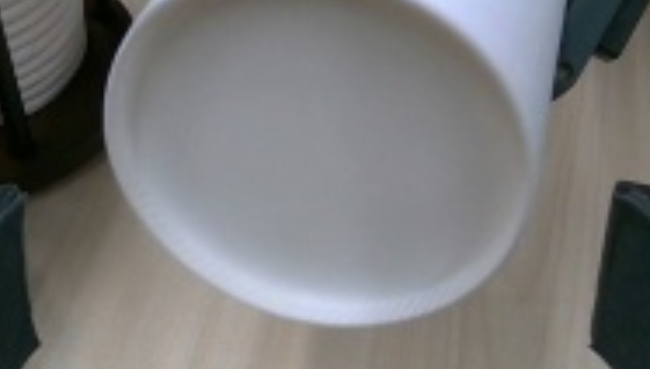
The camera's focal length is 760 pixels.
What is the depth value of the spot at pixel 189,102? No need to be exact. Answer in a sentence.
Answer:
It's 9 centimeters away.
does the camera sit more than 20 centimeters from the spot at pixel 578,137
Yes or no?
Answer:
Yes
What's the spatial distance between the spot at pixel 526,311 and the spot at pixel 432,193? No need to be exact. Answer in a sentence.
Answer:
I'd say 13 centimeters.
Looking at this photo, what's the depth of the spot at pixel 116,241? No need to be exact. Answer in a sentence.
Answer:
The camera is 21 centimeters from the spot at pixel 116,241.
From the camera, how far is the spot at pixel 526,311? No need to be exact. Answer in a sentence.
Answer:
The camera is 21 centimeters from the spot at pixel 526,311.
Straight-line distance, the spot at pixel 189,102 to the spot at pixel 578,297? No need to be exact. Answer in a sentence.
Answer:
The distance is about 16 centimeters.
